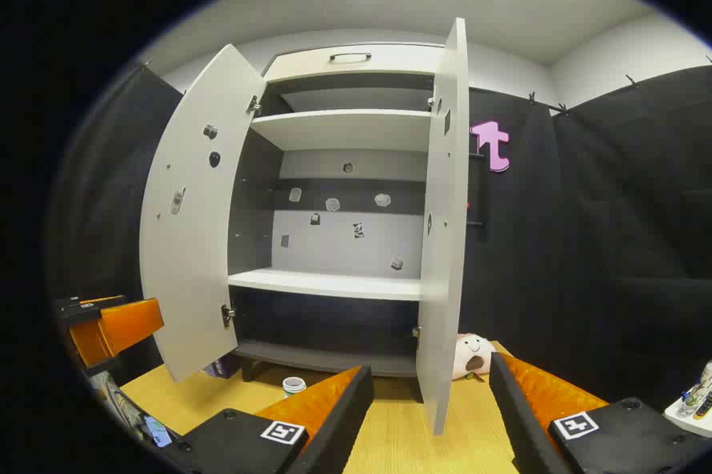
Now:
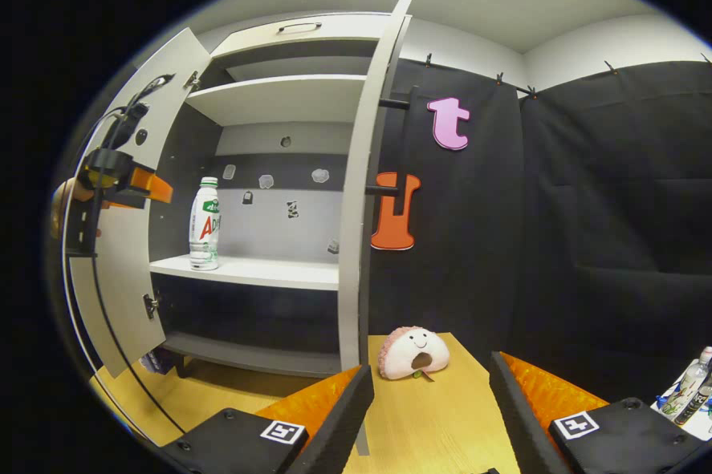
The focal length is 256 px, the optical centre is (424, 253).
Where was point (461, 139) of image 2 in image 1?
[503, 161]
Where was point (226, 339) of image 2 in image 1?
[297, 345]
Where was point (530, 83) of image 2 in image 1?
[560, 100]
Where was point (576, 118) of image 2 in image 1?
[605, 133]
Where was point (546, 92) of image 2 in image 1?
[576, 109]
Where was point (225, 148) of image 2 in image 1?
[288, 172]
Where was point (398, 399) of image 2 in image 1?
[454, 397]
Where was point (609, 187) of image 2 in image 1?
[639, 200]
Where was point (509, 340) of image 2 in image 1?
[552, 345]
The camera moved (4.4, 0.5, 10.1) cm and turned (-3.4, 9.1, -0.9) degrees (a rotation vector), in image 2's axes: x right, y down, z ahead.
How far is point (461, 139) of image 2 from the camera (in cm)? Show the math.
Match in image 1: (503, 161)
Lens distortion: too large to triangulate
Depth by eye ≈ 99.0 cm
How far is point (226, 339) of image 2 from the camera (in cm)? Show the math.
Match in image 1: (297, 345)
Lens distortion: too large to triangulate
Depth by eye ≈ 47.6 cm
